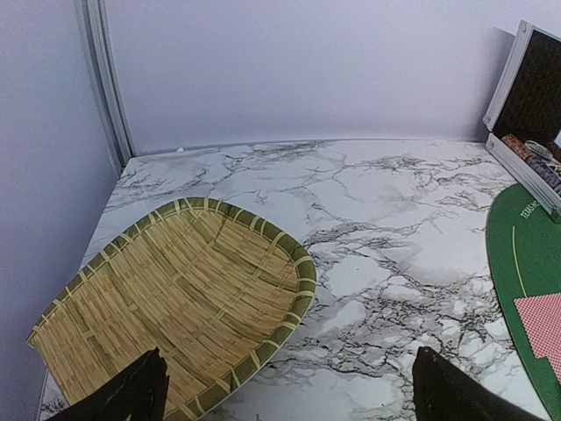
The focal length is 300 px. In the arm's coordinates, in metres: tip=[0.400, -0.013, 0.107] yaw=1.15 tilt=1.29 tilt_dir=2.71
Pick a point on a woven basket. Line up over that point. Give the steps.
Woven basket: at (176, 299)
Going straight down, the gripper lands at: (285, 419)
Offset right in the image ≈ -0.087 m
Offset up in the image ≈ 0.087 m
Image right, in the arm's axes = (cos(yaw), sin(yaw)) = (cos(1.15), sin(1.15)) = (0.408, 0.913)
Image up, in the arm's axes = (-sin(yaw), cos(yaw)) = (-0.913, 0.408)
Move = offset right × image right + offset up × image up = -0.087 × (0.408, 0.913) + 0.087 × (-0.913, 0.408) = (-0.115, -0.044) m
New position = tip + move = (0.400, -0.013) + (-0.115, -0.044) = (0.285, -0.057) m
Length of the move = √((-0.115)² + (-0.044)²) = 0.123 m
Lined up already (within 0.02 m)? 0.123 ≥ 0.02, so no
